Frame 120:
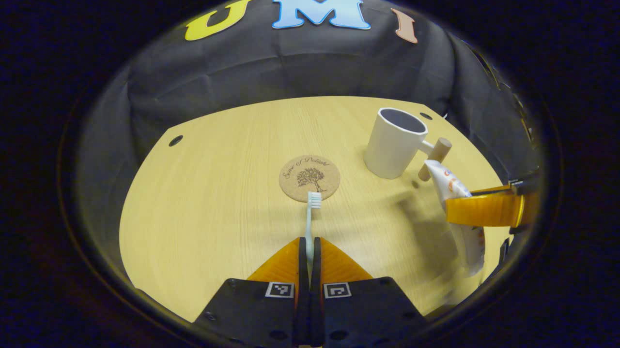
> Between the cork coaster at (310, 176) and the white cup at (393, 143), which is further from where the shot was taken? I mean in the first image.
cork coaster
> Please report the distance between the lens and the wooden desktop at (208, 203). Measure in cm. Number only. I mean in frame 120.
22.3
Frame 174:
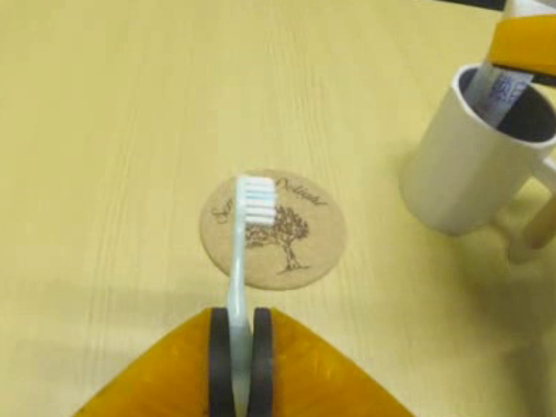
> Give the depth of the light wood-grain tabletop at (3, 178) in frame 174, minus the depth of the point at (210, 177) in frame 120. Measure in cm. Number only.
6.9
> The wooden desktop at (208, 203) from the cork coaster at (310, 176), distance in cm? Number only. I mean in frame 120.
18.4
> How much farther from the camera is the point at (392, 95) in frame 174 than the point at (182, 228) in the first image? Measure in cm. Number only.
26.5
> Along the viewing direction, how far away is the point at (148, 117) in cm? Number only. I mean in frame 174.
39.1
